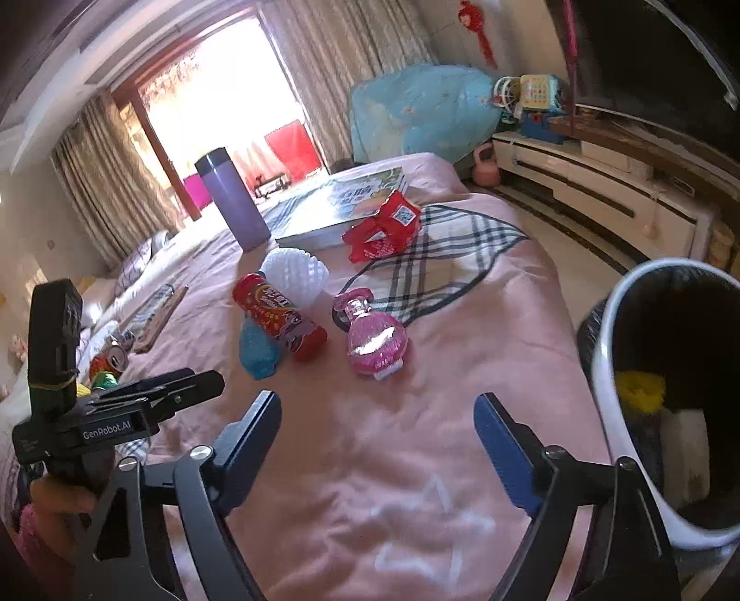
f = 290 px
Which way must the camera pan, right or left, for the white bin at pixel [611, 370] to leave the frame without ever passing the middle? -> Left
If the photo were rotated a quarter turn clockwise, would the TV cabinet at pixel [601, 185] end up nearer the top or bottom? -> Bottom
